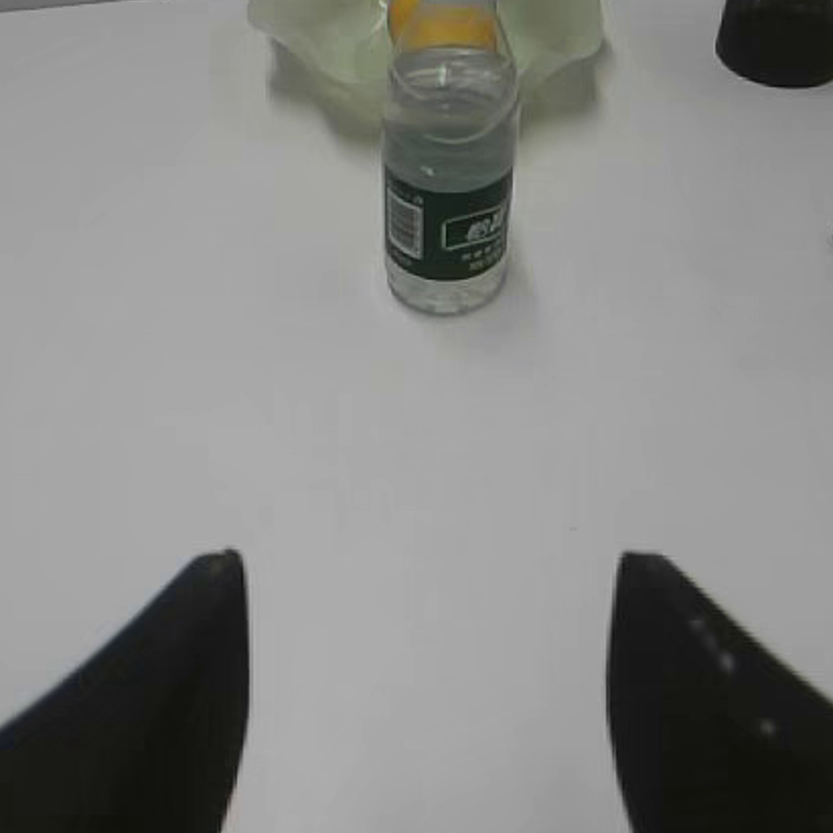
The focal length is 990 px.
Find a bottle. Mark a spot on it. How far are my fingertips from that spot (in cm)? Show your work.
Where the fingertips would meet: pixel (426, 652), depth ≈ 12.0 cm
Bottle: pixel (450, 120), depth ≈ 39.5 cm
Forward = object depth - fingertip depth = 39.5 - 12.0 = 27.5 cm
Right of the fingertips ≈ 1.6 cm
Down from the fingertips ≈ -13.0 cm
Straight-line distance = √(forward² + right² + down²) = √(27.5² + 1.6² + (-13.0)²) = 30.5 cm
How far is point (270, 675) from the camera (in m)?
0.36
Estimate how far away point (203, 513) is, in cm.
40.2
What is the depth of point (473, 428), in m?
0.43
